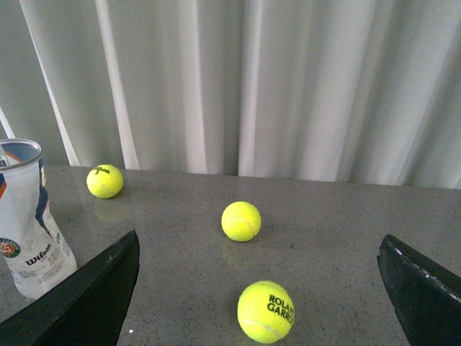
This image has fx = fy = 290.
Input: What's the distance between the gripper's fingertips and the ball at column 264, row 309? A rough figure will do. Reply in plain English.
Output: The ball at column 264, row 309 is 252 mm away.
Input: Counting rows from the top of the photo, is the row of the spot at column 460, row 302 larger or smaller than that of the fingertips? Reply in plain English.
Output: The row number is larger for the spot at column 460, row 302.
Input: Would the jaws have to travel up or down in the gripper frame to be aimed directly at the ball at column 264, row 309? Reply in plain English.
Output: Go down.
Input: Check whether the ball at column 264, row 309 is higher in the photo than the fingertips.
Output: No.
